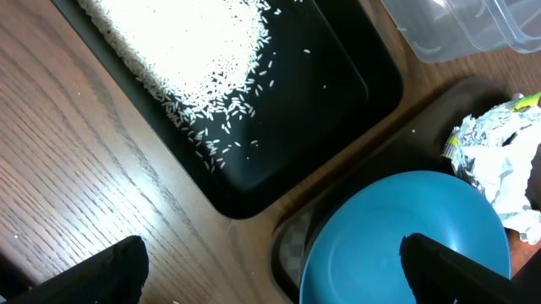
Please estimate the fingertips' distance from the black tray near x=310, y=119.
~0.176 meters.
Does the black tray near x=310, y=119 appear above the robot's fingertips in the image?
Yes.
